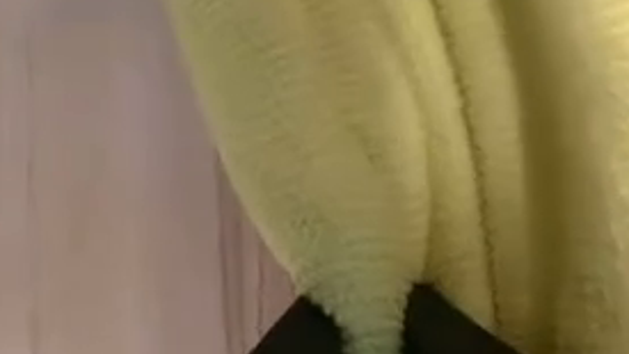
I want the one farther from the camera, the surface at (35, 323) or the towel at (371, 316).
surface at (35, 323)

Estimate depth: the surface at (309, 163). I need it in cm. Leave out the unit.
10.4

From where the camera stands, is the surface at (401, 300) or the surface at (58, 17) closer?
surface at (401, 300)

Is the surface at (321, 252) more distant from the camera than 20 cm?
nope

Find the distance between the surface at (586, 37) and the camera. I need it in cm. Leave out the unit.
9.4

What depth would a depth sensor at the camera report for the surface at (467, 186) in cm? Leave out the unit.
10.4

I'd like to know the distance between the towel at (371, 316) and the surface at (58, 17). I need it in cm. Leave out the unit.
12.2

